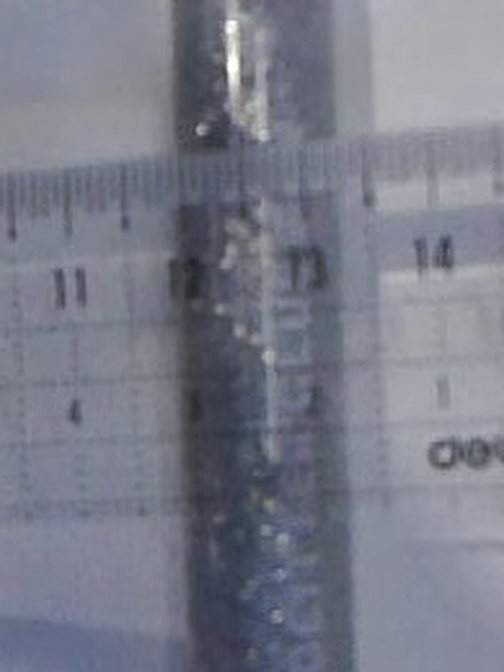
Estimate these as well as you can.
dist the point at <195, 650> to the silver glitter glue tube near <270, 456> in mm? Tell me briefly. ~18 mm
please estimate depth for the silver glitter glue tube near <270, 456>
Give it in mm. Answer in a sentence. That's 107 mm.
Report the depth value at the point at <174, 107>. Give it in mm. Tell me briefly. 111 mm from the camera.
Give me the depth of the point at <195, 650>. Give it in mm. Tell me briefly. About 108 mm.
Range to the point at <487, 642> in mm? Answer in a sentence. Its depth is about 112 mm.
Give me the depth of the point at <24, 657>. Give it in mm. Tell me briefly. 119 mm or so.
